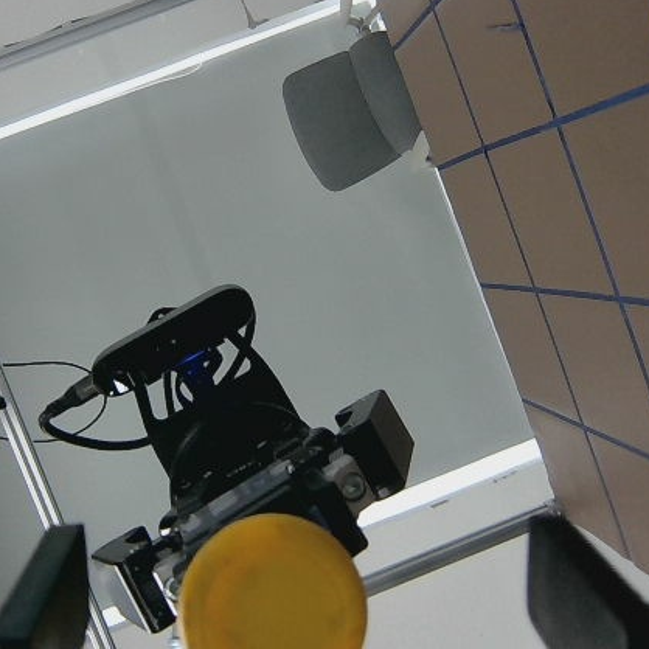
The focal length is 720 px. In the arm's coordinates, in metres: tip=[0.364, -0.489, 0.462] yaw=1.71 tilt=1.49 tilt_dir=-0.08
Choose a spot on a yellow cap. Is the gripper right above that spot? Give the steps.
Yellow cap: at (272, 583)
Where the gripper would land: right of the picture
Offset right in the picture ≈ 0.016 m, after correcting for the viewing angle (in raw pixels, the point is left of the landing spot)
Offset up in the picture ≈ -0.038 m
Picture right, in the arm's axes = (cos(yaw), sin(yaw)) = (cos(1.71), sin(1.71)) = (-0.139, 0.990)
Picture up, in the arm's axes = (-sin(yaw), cos(yaw)) = (-0.990, -0.139)
Move = offset right * picture right + offset up * picture up = 0.016 * (-0.139, 0.990) + (-0.038) * (-0.990, -0.139) = (0.035, 0.021) m
New position = tip + move = (0.364, -0.489) + (0.035, 0.021) = (0.399, -0.468) m
Distance to move = sqrt(0.035^2 + 0.021^2) = 0.041 m
Lined up (within 0.02 m)? 0.041 >= 0.02, so no
